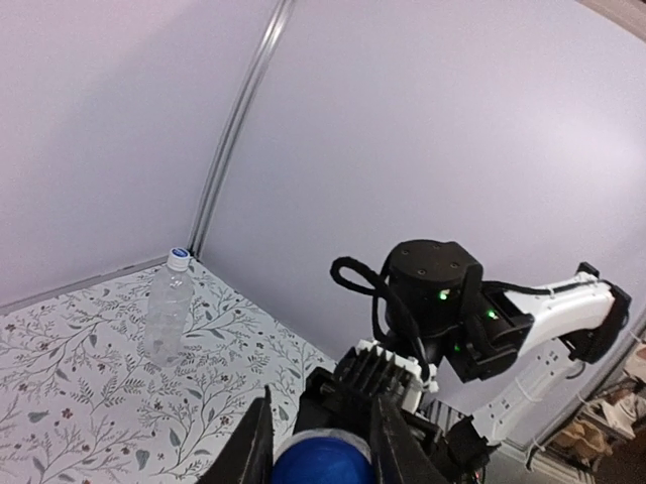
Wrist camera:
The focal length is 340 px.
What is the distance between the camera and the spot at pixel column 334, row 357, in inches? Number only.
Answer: 31.7
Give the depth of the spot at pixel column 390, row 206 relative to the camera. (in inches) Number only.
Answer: 27.1
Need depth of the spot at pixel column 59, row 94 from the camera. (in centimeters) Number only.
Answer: 38.3
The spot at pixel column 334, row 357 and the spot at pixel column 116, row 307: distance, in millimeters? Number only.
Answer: 510
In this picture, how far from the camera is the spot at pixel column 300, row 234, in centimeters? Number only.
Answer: 78.3
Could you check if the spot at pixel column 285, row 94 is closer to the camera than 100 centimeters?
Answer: yes
